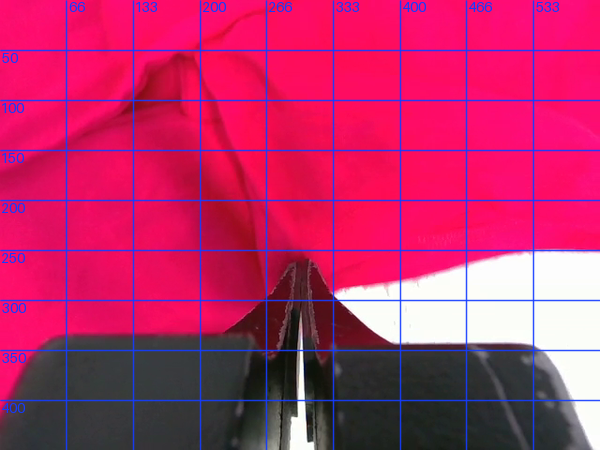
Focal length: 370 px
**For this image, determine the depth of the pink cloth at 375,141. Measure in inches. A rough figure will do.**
6

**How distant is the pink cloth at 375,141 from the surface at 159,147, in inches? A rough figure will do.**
3

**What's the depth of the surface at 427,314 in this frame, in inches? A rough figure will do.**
7

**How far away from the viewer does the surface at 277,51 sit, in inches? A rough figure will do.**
5

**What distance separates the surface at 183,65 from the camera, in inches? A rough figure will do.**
5

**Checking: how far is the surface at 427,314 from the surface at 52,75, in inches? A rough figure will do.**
7

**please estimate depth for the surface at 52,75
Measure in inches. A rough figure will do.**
5

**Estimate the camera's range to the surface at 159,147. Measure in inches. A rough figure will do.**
5

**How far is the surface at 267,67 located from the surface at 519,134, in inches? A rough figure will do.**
4

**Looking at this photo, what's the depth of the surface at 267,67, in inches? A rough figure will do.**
5

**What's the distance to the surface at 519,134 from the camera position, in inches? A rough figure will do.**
6

